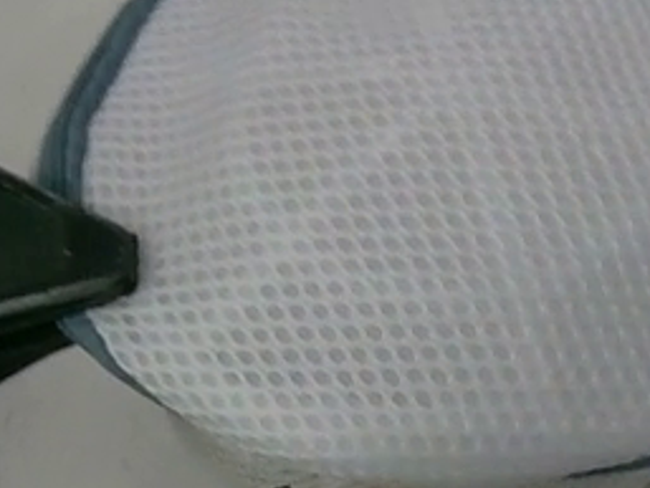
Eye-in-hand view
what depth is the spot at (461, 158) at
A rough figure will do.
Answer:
approx. 19 centimetres
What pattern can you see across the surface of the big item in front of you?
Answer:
It is covered in rows of small rounded holes.
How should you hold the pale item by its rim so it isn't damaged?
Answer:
Pinch the edge gently, without pulling hard.
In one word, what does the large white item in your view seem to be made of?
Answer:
Mesh
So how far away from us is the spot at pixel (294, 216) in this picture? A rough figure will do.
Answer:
approx. 19 centimetres
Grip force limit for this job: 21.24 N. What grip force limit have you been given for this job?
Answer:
The grip force limit is 21.24 N.
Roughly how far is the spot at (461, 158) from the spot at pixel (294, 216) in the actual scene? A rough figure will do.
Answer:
approx. 3 centimetres
